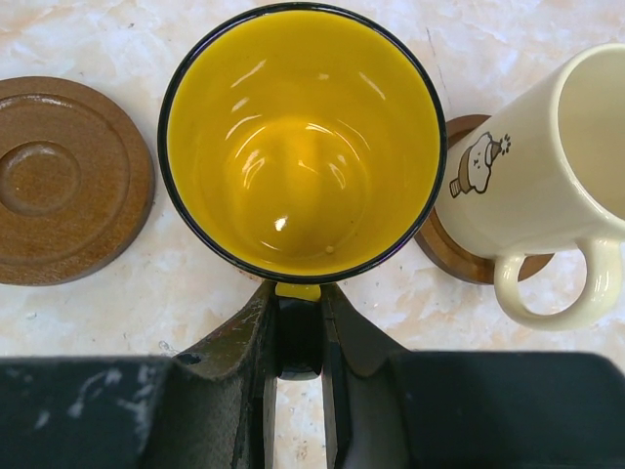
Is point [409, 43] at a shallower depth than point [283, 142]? Nope
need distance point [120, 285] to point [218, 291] Around 5.0 cm.
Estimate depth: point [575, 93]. I'd estimate 17.6 cm.
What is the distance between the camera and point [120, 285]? Estimated at 19.9 cm.
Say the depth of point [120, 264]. Close to 20.1 cm.
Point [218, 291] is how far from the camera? 20.7 cm.
